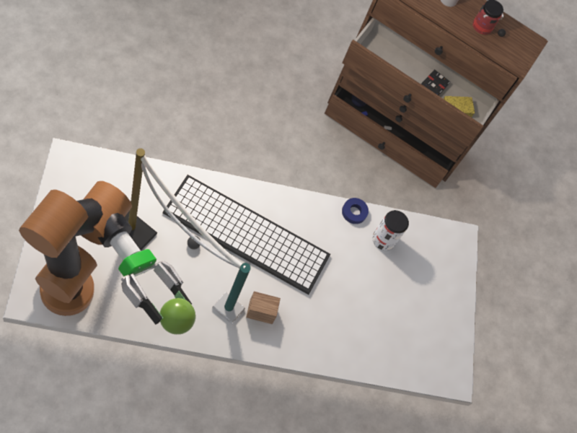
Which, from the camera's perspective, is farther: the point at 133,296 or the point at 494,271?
the point at 494,271

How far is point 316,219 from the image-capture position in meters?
2.512

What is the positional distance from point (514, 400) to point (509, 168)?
951mm

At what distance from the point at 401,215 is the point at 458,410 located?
1.136 m

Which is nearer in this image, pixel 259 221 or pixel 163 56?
pixel 259 221

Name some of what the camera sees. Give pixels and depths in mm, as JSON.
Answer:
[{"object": "can", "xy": [390, 230], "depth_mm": 2407}]

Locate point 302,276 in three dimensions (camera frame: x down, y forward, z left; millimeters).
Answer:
(154, 2415, -36)

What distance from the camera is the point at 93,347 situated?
312.2 cm

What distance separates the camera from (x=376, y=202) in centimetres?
357.6

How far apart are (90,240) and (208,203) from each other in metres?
0.428

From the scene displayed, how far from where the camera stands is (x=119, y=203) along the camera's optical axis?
6.805 ft

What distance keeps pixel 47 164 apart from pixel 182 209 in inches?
20.41

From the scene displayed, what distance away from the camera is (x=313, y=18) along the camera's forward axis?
389.0cm

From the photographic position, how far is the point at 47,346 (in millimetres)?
3093

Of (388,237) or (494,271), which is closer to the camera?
(388,237)

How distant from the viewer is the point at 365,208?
2535mm

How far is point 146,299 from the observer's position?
78.73 inches

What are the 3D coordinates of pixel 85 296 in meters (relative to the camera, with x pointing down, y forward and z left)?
(0.192, 2.259, 0.490)
